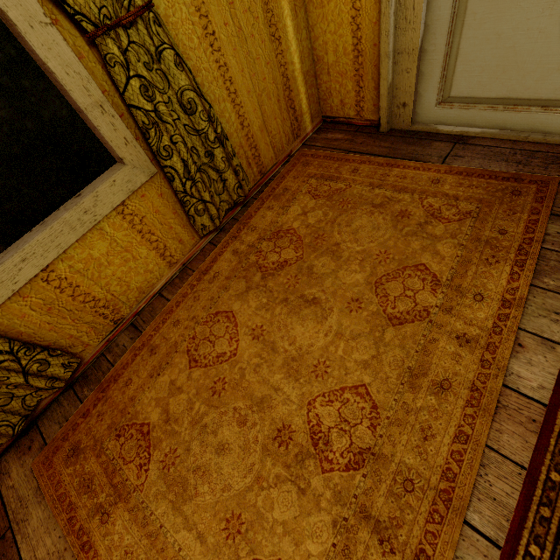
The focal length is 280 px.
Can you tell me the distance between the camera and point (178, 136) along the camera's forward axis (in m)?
1.42

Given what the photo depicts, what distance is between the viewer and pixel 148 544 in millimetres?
1071

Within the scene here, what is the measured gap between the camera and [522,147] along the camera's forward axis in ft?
5.57

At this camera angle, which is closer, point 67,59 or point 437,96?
point 67,59

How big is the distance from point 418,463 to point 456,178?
60.9 inches

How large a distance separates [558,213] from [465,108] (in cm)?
91

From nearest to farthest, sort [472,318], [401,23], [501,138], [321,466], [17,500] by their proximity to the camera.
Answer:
[321,466]
[472,318]
[17,500]
[401,23]
[501,138]

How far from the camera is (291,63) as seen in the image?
1968 millimetres

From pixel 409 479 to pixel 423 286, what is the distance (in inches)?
31.5

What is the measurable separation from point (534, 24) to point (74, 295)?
2676 millimetres

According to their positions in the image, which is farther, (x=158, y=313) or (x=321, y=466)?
(x=158, y=313)

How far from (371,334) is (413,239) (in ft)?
1.99

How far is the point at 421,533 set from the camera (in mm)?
892

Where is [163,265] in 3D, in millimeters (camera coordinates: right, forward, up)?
(-746, 1787, 92)

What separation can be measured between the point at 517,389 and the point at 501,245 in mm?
688

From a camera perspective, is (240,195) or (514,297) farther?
(240,195)

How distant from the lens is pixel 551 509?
2.78ft

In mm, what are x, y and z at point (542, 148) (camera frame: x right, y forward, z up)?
(1551, 1651, 777)

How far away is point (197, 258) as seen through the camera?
193 centimetres

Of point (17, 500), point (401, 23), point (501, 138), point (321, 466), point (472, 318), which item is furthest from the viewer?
point (501, 138)

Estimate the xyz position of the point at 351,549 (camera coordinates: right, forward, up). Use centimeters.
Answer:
(23, 91, -88)

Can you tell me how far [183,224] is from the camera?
5.86 ft

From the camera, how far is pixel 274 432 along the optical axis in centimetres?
117
